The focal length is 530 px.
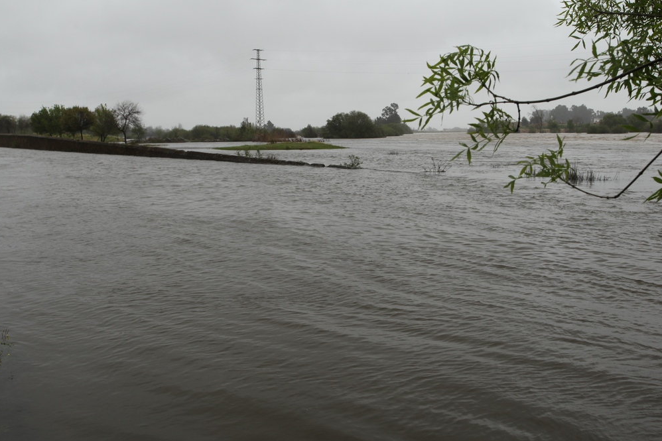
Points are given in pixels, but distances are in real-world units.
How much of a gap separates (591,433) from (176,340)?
4.65 meters

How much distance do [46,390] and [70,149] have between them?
54808 millimetres

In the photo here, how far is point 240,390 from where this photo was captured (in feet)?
17.2

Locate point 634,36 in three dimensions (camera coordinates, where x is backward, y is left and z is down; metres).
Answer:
(-5.27, -3.10, -1.88)

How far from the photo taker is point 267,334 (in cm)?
667

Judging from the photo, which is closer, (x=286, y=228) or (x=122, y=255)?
(x=122, y=255)

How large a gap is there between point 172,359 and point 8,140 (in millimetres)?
72498

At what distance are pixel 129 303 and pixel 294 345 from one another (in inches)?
119

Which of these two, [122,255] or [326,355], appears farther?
[122,255]

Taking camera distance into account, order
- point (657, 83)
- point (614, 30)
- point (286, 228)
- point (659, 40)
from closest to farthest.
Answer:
point (657, 83) → point (659, 40) → point (614, 30) → point (286, 228)

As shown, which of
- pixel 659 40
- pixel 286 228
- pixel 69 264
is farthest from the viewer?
pixel 286 228

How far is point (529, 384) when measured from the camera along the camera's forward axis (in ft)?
17.1

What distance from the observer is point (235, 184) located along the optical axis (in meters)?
25.2

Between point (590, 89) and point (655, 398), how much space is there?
11.7ft

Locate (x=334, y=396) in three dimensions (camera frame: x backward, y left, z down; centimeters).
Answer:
(-507, -4, 171)

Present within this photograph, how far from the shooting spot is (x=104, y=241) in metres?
12.2

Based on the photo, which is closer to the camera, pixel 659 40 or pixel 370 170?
pixel 659 40

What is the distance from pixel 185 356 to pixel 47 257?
6.08 m

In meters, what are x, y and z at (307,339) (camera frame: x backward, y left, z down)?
(-6.47, 0.29, 1.46)

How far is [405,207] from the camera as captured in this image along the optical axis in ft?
57.7

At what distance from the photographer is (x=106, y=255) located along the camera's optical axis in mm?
10806

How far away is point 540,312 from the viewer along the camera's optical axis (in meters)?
7.21

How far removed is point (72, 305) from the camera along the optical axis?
25.5 ft
